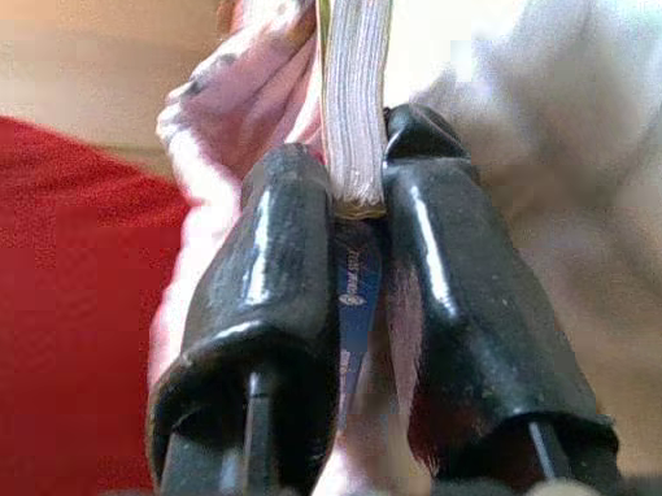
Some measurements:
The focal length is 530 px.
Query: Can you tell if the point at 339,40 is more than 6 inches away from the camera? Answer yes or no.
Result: no
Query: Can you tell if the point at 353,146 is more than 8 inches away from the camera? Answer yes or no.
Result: no
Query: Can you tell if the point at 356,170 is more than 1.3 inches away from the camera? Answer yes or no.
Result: yes
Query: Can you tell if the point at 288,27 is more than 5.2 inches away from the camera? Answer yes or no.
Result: yes
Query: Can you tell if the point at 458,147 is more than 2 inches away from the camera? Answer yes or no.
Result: yes
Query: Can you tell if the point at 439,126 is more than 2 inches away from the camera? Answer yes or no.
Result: yes
